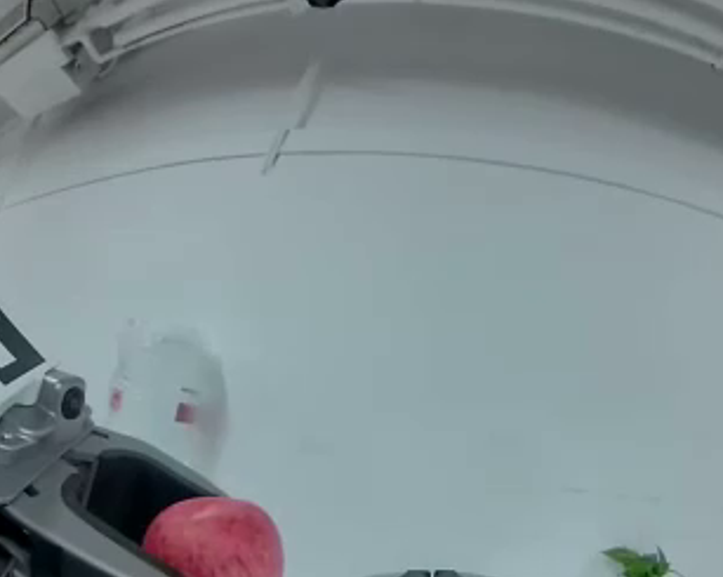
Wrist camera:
Query: Could you work out the distance between the spot at [538, 168] and the spot at [549, 206], in m?
Result: Approx. 0.183 metres.
Query: Could you work out the distance between the spot at [516, 170] and the spot at [686, 382], in m?
Result: Approx. 0.945 metres.
Query: Could you work out the distance between the spot at [571, 264] and the spot at [439, 140], in m?
Result: Approx. 0.719 metres.
Query: Depth estimate for the spot at [439, 140], please. I need it in m.
Result: Approx. 1.407 metres.
Query: Depth check: which is nearer the camera, the spot at [686, 382] or the spot at [538, 168]?
Result: The spot at [686, 382].
